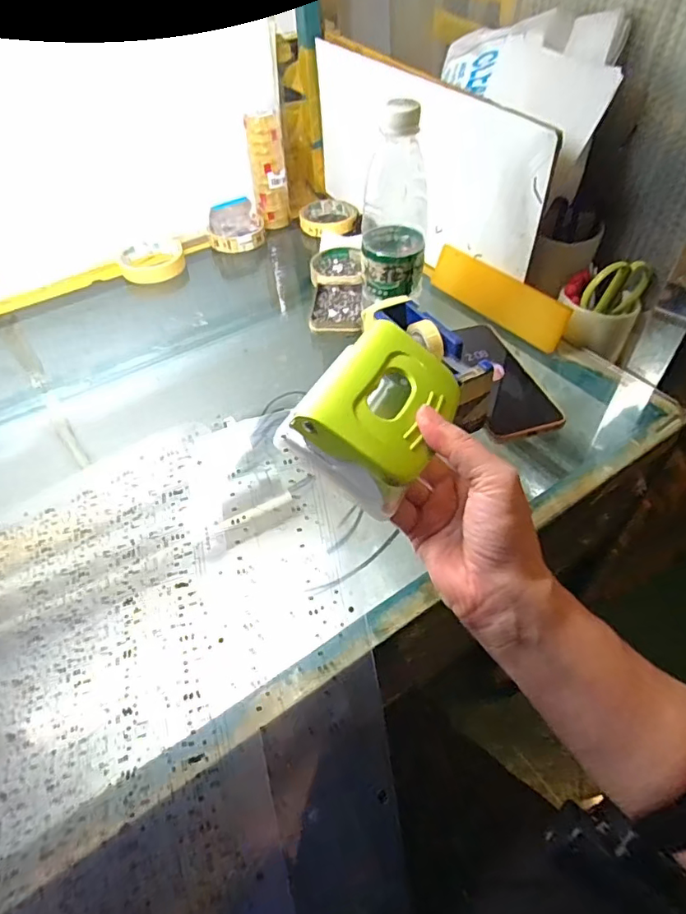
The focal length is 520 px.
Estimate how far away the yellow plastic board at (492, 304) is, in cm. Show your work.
Opposite edges: (435, 266), (564, 334)
True size ≈ 16.6 cm
Size in the image = √((564 − 435)² + (334 − 266)²) = 146 px
Distance = focal length × true size ÷ size in the image = 520 × 16.6 ÷ 146 = 59.1 cm
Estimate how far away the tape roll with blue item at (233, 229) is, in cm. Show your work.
Opposite edges: (207, 230), (264, 230)
True size ≈ 8.2 cm
Size in the image = 264 − 207 = 57 px
Distance = focal length × true size ÷ size in the image = 520 × 8.2 ÷ 57 = 74.8 cm
